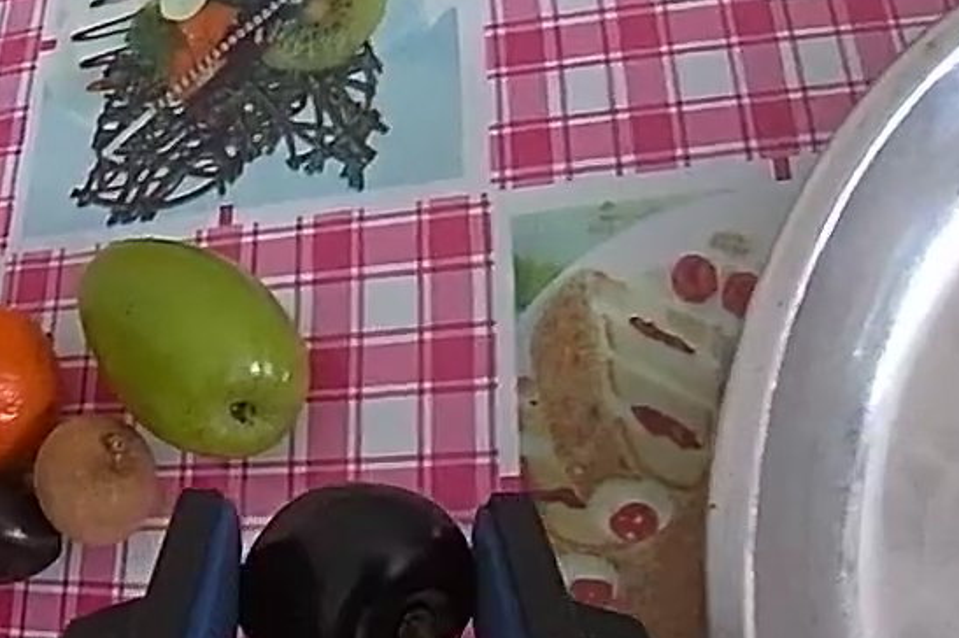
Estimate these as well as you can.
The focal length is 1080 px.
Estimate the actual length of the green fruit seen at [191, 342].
5 centimetres
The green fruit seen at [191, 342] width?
4 centimetres
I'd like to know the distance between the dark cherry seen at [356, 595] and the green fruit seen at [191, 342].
9 centimetres
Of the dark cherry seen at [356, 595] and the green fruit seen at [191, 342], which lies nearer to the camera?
the dark cherry
